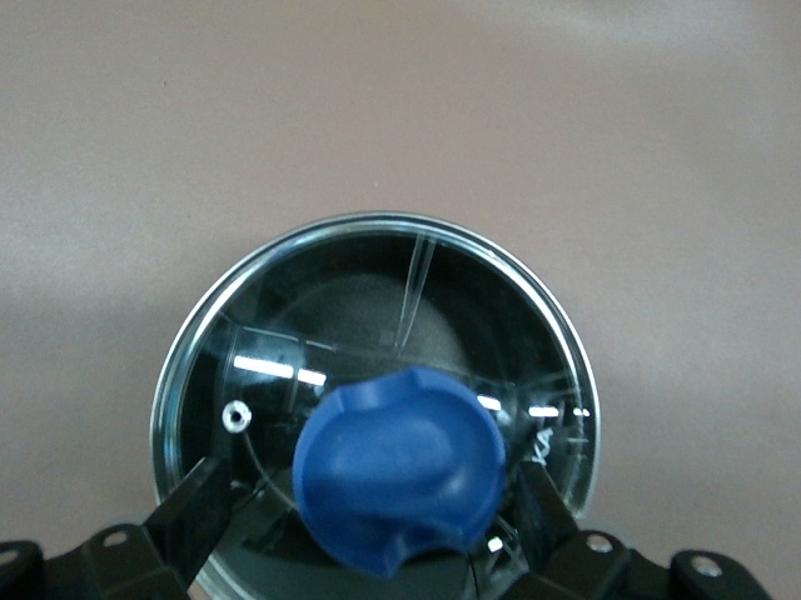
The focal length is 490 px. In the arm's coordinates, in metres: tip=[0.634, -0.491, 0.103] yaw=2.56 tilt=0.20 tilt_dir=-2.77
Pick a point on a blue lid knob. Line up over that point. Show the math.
Blue lid knob: pixel (401, 469)
Spot straight below the gripper: (374, 488)
Error right in the image: about 0.006 m
Error up in the image: about 0.014 m
Image right, in the arm's axes = (cos(yaw), sin(yaw)) = (cos(2.56), sin(2.56)) = (-0.836, 0.549)
Image up, in the arm's axes = (-sin(yaw), cos(yaw)) = (-0.549, -0.836)
Move = error right * image right + error up * image up = 0.006 * (-0.836, 0.549) + 0.014 * (-0.549, -0.836) = (-0.013, -0.008) m
New position = tip + move = (0.634, -0.491) + (-0.013, -0.008) = (0.621, -0.499) m
Length of the move = sqrt((-0.013)^2 + (-0.008)^2) = 0.015 m
Lined up before the move (within 0.02 m)? 0.015 < 0.02, so yes
